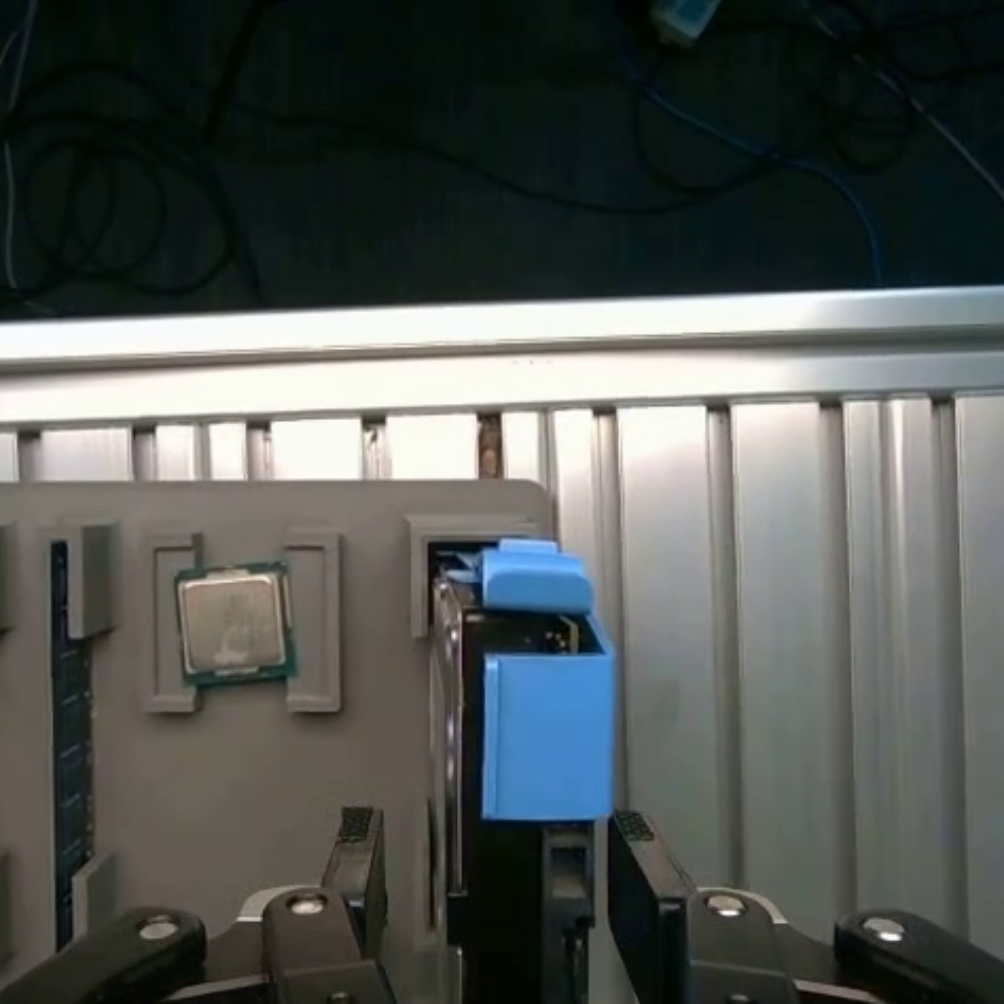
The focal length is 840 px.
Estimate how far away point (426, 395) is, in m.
0.291
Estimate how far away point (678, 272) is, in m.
1.133
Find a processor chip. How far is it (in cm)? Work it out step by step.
Pixel: (236, 604)
Opposite edges: (230, 566), (240, 680)
Span in the image = √((240 - 230)² + (680 - 566)²) = 114 px
Actual span ≈ 3.7 cm
Depth = focal length × actual span / span in the image = 840 × 3.7 / 114 = 27.3 cm
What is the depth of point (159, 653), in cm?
27.5
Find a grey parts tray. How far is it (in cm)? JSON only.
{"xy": [221, 784], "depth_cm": 28.2}
